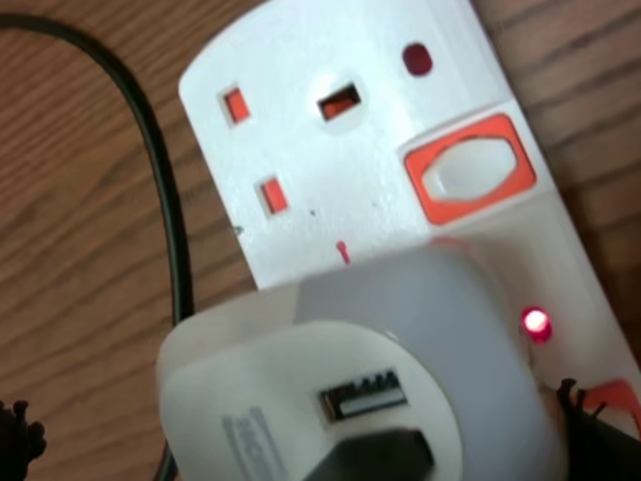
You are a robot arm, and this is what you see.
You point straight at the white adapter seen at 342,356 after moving 0.01 m to the right and 0.02 m up.
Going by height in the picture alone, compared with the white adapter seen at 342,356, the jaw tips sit lower.
